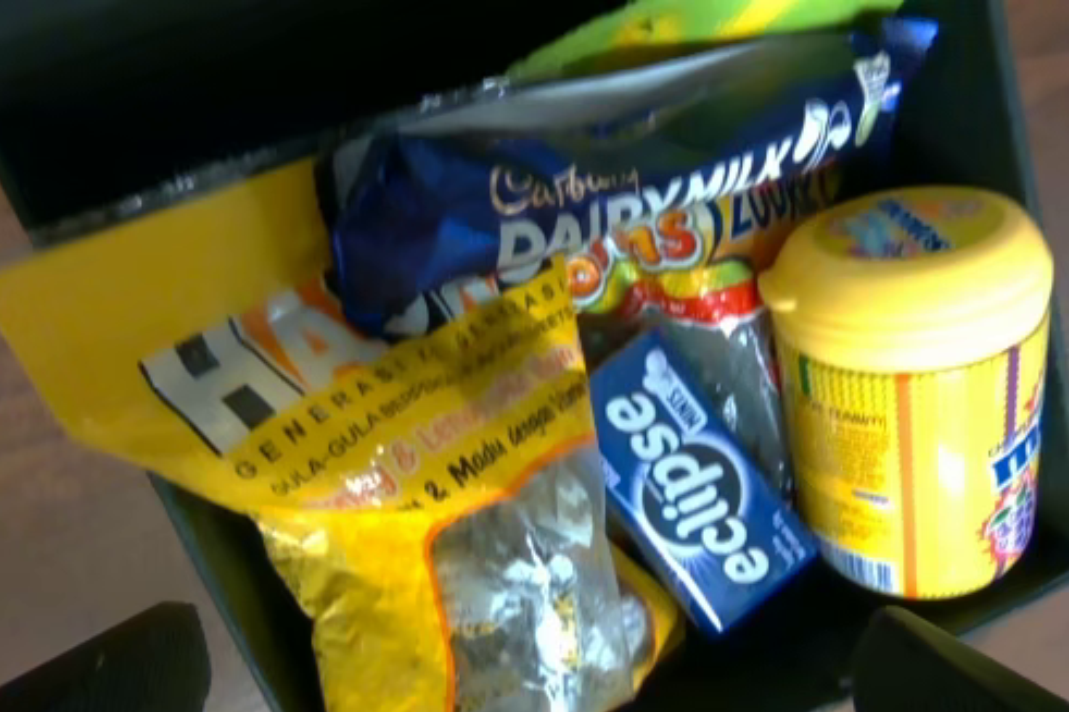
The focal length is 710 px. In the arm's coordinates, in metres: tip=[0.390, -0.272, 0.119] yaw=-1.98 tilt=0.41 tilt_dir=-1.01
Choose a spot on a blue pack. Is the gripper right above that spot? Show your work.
Blue pack: at (726, 543)
Where the gripper would land: (468, 543)
Gap right in the picture ≈ 0.070 m
Gap up in the picture ≈ -0.014 m
Picture right, in the arm's axes = (cos(yaw), sin(yaw)) = (cos(-1.98), sin(-1.98)) = (-0.398, -0.917)
Picture up, in the arm's axes = (-sin(yaw), cos(yaw)) = (0.917, -0.398)
Move = gap right × picture right + gap up × picture up = 0.070 × (-0.398, -0.917) + (-0.014) × (0.917, -0.398) = (-0.041, -0.059) m
Target = tip + move = (0.390, -0.272) + (-0.041, -0.059) = (0.349, -0.331) m
Length of the move = √((-0.041)² + (-0.059)²) = 0.072 m
Lined up (within 0.02 m)? 0.072 ≥ 0.02, so no
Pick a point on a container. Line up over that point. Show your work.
Container: at (904, 286)
Where the gripper would land: (468, 543)
Gap right in the picture ≈ 0.086 m
Gap up in the picture ≈ 0.049 m
Picture right, in the arm's axes = (cos(yaw), sin(yaw)) = (cos(-1.98), sin(-1.98)) = (-0.398, -0.917)
Picture up, in the arm's axes = (-sin(yaw), cos(yaw)) = (0.917, -0.398)
Move = gap right × picture right + gap up × picture up = 0.086 × (-0.398, -0.917) + 0.049 × (0.917, -0.398) = (0.011, -0.098) m
Target = tip + move = (0.390, -0.272) + (0.011, -0.098) = (0.401, -0.370) m
Length of the move = √(0.011² + (-0.098)²) = 0.099 m
Lined up before moving (within 0.02 m)? 0.099 ≥ 0.02, so no
